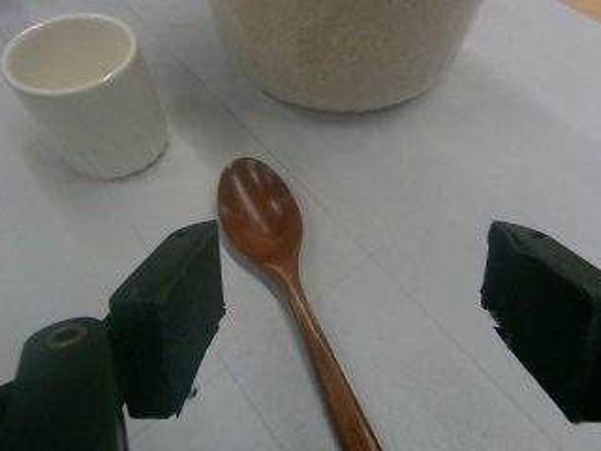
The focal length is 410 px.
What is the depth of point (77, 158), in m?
0.223
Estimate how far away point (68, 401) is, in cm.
5.3
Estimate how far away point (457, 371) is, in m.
0.193
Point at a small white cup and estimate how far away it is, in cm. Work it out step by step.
Pixel: (91, 91)
Edges: (34, 119), (149, 73)
Size in pixels = √((149 − 34)² + (119 − 73)²) = 124 px
Physical size ≈ 6.0 cm
Distance from the camera = focal length × physical size / size in pixels = 410 × 6.0 / 124 = 19.8 cm
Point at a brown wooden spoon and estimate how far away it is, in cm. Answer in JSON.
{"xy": [261, 211], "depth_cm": 21.4}
